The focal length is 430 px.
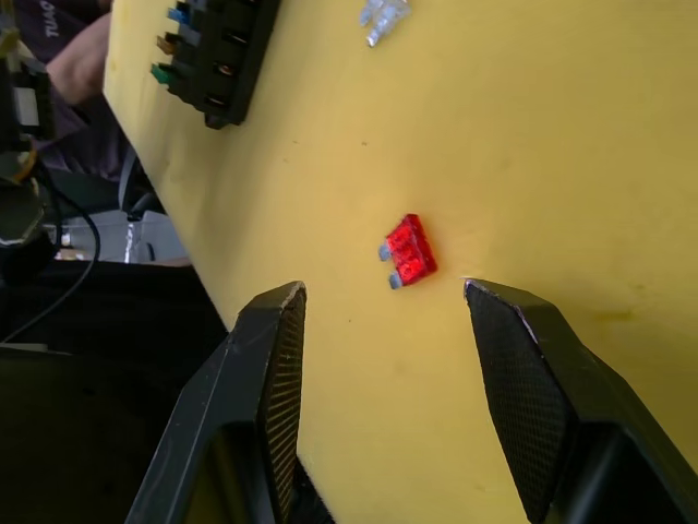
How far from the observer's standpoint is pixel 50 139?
8.89 inches

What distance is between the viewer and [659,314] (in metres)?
0.08

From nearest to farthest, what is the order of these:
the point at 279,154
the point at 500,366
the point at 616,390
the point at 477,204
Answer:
the point at 616,390 → the point at 500,366 → the point at 477,204 → the point at 279,154

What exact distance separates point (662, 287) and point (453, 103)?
7.3 cm

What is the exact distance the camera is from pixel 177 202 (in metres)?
0.30

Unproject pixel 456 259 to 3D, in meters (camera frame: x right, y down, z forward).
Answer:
(0.030, 0.000, 0.121)

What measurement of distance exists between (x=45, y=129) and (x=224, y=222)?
10.5cm

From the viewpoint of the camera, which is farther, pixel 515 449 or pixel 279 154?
pixel 279 154

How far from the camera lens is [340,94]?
16.4 centimetres

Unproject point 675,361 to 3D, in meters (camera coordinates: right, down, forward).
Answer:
(0.063, 0.020, 0.082)

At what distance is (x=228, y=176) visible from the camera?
235 millimetres

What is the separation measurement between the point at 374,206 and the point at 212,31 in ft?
0.37

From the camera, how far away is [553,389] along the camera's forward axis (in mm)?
61

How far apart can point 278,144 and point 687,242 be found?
0.16 metres

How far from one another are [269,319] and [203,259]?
0.669 ft

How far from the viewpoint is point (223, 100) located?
0.672ft

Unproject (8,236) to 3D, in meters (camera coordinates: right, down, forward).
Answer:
(-0.158, -0.011, 0.193)

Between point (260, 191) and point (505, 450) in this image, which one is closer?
point (505, 450)

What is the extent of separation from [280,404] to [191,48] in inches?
7.06

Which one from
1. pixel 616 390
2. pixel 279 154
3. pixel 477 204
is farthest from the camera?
pixel 279 154

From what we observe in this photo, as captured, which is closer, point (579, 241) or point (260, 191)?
point (579, 241)

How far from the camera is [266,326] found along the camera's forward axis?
7.2cm

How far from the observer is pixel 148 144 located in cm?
35.9
